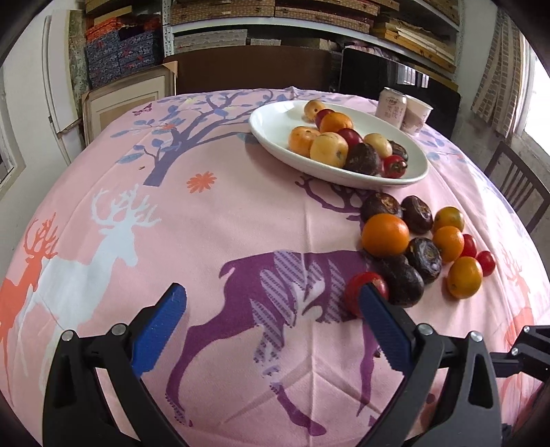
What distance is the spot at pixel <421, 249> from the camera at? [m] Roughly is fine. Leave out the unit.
0.14
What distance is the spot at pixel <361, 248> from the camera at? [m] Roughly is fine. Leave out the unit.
0.16
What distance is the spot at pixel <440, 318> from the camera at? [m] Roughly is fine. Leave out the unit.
0.12
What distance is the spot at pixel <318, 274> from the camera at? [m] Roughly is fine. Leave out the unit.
0.15
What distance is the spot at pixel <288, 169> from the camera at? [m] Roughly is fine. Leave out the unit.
0.23
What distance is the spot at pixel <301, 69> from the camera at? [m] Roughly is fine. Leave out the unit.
0.87
